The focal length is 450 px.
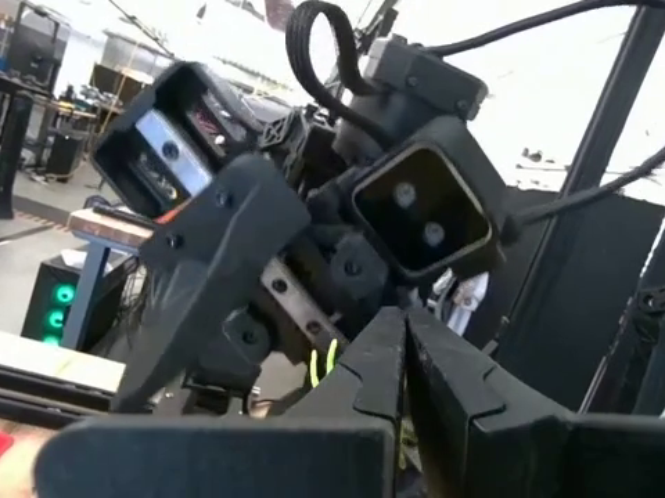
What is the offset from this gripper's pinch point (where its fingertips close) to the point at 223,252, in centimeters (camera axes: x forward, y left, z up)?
(2.6, 5.0, 1.9)

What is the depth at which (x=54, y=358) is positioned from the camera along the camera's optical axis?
0.673 meters

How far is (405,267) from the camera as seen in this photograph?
0.181m

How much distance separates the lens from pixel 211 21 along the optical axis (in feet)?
16.913

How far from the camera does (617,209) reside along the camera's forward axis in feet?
8.438

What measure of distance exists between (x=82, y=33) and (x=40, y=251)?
2810mm

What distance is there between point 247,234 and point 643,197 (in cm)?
311.4

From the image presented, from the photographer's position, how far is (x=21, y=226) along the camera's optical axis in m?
3.770

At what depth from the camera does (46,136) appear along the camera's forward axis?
4.995 metres

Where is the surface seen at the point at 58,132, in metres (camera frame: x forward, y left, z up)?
(5.035, 2.936, 1.261)

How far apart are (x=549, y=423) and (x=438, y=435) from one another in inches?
1.47

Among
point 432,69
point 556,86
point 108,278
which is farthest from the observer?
point 556,86

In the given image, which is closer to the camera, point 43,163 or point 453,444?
point 453,444

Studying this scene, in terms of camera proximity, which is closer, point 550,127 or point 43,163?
point 550,127

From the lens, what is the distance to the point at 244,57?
5.217 m

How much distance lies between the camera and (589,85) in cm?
354.8

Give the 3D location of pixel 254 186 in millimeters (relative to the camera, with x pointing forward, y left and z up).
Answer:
(144, 24, 20)

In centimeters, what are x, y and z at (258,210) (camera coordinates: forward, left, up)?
(14.2, 2.3, 1.2)

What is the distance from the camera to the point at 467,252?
0.549ft

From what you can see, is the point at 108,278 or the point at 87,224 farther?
the point at 108,278

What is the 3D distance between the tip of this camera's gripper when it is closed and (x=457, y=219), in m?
0.070

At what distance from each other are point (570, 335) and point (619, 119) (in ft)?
7.655

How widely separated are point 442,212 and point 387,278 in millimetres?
35

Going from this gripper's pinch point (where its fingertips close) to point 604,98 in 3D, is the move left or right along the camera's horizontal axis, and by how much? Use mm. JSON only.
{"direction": "right", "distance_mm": 327}

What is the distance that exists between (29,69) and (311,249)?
591.5cm

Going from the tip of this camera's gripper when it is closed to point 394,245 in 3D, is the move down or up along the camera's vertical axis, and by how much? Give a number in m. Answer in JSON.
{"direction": "up", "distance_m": 0.021}

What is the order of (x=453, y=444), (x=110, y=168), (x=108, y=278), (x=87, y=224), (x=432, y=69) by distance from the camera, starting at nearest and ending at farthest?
(x=453, y=444) < (x=110, y=168) < (x=432, y=69) < (x=87, y=224) < (x=108, y=278)
